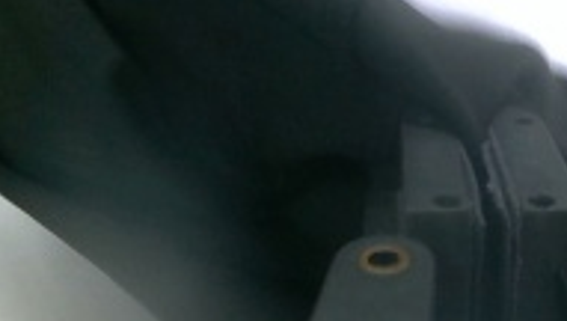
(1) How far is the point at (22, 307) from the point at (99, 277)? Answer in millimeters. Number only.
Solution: 23
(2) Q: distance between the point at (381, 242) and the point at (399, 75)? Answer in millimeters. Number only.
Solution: 47
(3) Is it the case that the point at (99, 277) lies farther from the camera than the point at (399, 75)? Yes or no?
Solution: yes
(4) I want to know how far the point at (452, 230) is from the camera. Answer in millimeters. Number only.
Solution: 76
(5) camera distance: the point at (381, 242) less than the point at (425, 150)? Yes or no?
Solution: yes
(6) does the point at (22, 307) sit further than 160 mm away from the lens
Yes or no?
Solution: yes
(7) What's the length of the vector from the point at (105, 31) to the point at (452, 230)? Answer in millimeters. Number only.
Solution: 97
